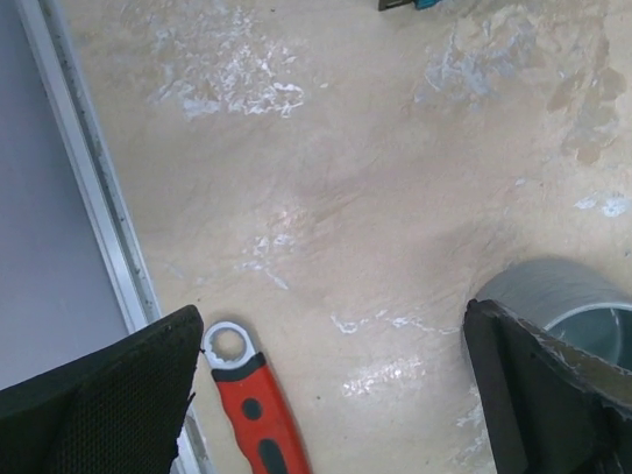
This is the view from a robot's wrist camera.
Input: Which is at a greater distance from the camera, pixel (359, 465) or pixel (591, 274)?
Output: pixel (359, 465)
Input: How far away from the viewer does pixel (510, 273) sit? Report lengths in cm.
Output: 29.4
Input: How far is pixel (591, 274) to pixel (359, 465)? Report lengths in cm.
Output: 18.9
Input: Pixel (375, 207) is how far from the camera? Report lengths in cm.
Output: 30.0
